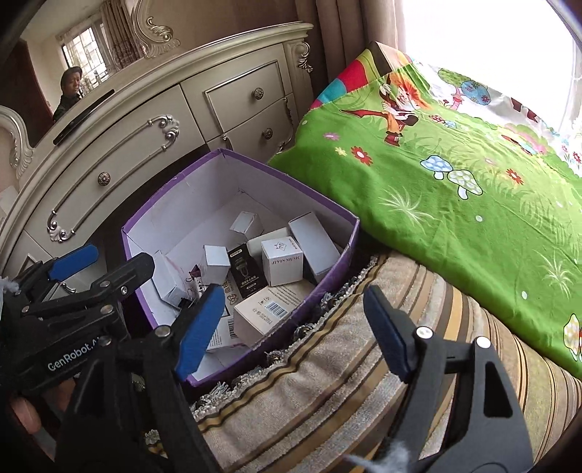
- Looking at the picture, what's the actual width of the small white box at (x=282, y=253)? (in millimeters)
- ~46 mm
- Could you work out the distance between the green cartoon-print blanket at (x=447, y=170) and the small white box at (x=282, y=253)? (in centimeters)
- ~26.0 cm
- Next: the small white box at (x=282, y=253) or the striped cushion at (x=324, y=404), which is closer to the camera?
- The striped cushion
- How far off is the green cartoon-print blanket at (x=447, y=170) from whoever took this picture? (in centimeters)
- ~26.1 cm
